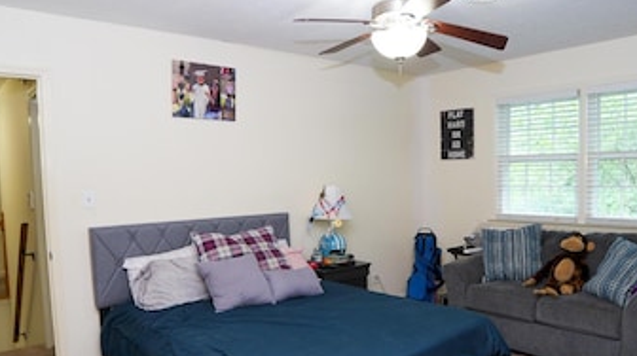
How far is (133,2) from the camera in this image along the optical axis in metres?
3.31

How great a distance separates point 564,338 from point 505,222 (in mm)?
1557

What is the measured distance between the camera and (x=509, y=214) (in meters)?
4.82

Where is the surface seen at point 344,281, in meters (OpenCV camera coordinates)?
(0.23, 0.91, 4.38)

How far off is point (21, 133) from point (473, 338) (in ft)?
14.0

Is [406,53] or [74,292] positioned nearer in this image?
[406,53]

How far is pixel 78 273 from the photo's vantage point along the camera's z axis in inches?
140

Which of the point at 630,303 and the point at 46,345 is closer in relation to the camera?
the point at 630,303

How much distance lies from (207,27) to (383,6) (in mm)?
1673

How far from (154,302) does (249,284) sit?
603mm

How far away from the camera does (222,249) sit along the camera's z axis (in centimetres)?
367

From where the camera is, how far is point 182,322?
291 cm

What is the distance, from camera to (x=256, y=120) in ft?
14.4

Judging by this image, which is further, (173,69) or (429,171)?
(429,171)

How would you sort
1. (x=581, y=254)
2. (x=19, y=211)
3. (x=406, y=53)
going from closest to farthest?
(x=406, y=53)
(x=581, y=254)
(x=19, y=211)

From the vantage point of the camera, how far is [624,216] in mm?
4100

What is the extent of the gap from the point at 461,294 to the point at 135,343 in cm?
256

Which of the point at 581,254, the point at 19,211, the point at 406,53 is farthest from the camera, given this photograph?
the point at 19,211

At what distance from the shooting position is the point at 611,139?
4159 millimetres

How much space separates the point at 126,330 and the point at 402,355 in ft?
5.75

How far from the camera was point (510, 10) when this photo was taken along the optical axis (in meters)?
3.37

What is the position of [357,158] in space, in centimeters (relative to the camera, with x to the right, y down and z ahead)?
(40, -18, 508)

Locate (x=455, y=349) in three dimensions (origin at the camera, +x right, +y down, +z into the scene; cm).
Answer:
(72, 89, 254)
